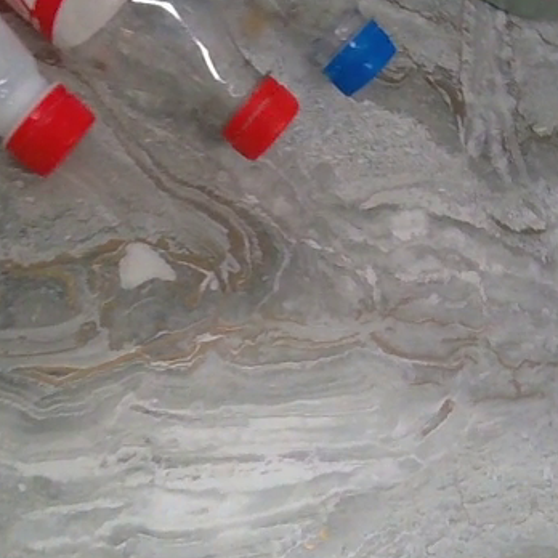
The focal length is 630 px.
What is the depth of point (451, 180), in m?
0.32
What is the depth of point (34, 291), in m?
0.22
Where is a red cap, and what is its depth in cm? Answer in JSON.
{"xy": [268, 111], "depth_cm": 23.2}
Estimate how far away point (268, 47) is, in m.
0.29
